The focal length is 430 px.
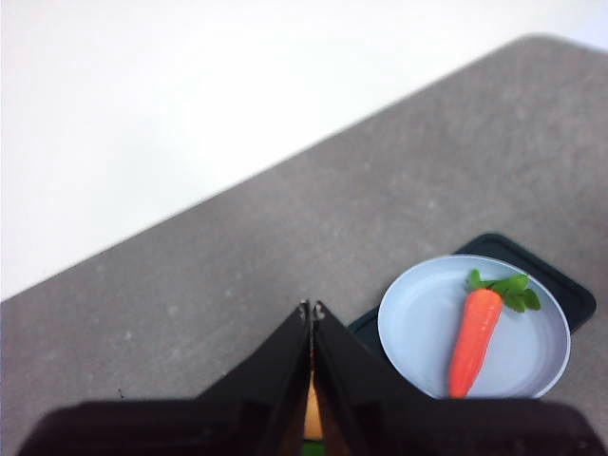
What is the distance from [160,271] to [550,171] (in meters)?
0.62

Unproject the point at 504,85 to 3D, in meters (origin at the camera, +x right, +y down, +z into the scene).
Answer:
(0.378, -0.279, 0.848)

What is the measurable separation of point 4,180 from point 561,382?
715 mm

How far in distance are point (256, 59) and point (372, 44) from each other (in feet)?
0.74

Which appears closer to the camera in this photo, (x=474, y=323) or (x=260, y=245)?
(x=474, y=323)

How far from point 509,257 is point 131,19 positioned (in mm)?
576

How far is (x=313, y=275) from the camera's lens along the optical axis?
60.6 cm

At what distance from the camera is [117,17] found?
54.3cm

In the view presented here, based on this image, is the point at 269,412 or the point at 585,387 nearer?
the point at 269,412

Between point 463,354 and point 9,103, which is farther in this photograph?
point 9,103

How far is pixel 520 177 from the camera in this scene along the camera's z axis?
0.67 m

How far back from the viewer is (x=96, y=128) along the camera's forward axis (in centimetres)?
60.2

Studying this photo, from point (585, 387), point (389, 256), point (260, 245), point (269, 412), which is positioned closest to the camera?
point (269, 412)

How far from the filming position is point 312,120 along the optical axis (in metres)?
0.79

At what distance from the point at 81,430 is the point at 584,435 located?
0.06 meters

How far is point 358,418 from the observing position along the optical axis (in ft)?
0.23

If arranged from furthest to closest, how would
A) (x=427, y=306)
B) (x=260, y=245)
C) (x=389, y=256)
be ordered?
1. (x=260, y=245)
2. (x=389, y=256)
3. (x=427, y=306)

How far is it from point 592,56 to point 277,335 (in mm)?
1022

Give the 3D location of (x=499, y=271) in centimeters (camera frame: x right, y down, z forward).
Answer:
(22.8, 5.2, 52.4)

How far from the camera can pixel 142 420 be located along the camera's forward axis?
0.05m

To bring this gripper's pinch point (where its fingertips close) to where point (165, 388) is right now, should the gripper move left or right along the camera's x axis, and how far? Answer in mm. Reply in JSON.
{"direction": "left", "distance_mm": 176}

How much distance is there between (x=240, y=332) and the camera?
1.841ft

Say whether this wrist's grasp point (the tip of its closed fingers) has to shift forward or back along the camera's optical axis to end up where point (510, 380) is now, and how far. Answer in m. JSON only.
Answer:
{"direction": "forward", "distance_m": 0.320}

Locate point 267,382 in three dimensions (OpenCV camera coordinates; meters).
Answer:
(-0.009, 0.030, 0.084)

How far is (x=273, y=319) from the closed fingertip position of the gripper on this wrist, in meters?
0.45

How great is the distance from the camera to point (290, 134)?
0.79 m

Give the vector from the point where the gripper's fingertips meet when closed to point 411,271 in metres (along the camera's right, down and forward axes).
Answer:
(0.127, 0.027, 0.411)
